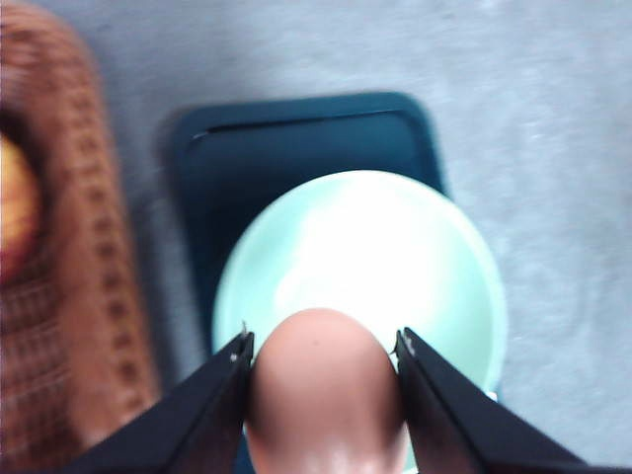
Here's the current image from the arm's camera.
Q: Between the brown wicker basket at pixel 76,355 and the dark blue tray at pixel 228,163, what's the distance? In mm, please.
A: about 121 mm
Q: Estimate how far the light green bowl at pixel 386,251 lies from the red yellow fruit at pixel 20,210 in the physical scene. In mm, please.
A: about 171 mm
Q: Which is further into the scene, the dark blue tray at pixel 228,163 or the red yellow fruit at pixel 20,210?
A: the dark blue tray
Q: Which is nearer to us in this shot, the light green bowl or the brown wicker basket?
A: the brown wicker basket
